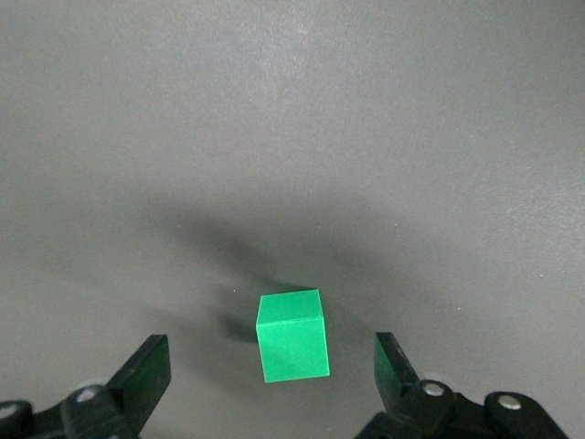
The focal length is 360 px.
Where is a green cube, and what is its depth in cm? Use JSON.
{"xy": [291, 322], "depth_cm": 17.4}
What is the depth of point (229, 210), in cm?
19.7
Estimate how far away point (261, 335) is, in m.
0.175
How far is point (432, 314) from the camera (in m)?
0.214
